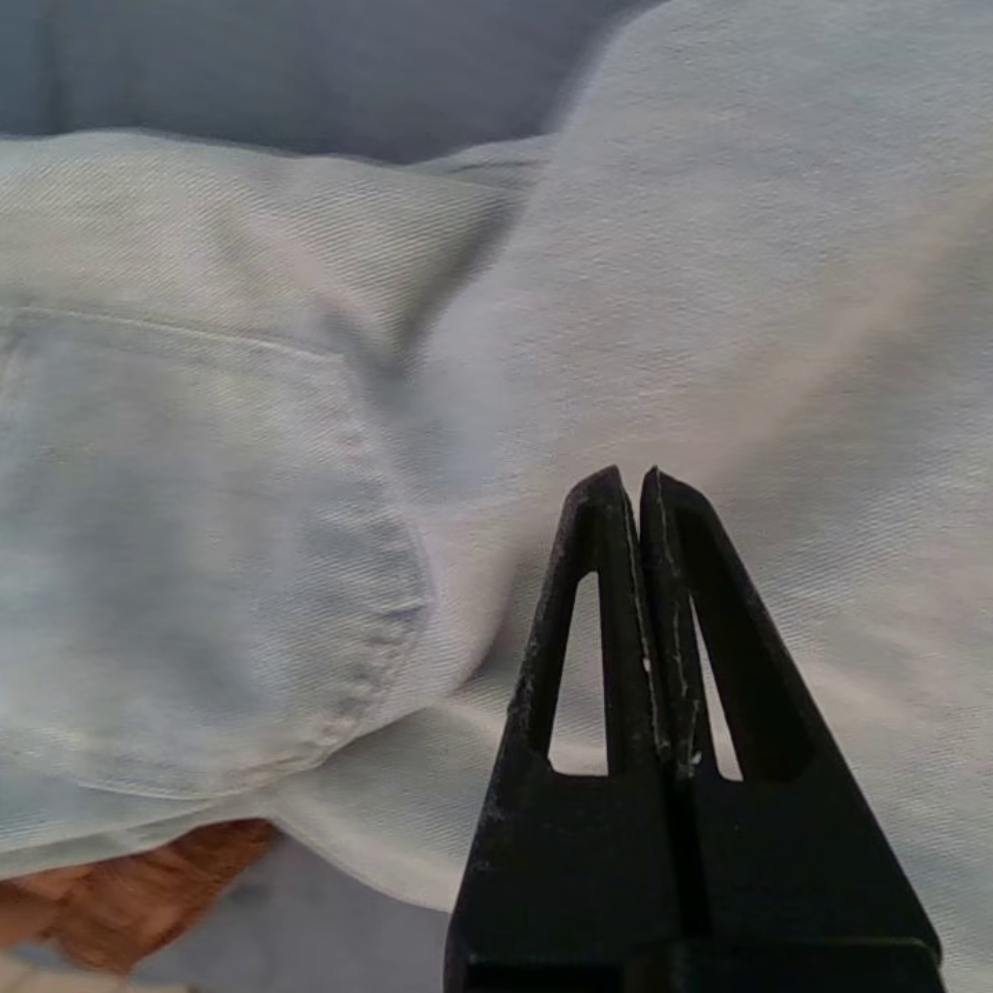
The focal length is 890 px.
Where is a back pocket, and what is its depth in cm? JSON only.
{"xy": [175, 577], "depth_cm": 23.8}
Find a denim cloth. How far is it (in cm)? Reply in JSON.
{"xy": [316, 349], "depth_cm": 22.5}
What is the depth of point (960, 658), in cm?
21.6
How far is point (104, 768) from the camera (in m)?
0.240
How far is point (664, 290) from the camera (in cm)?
18.9
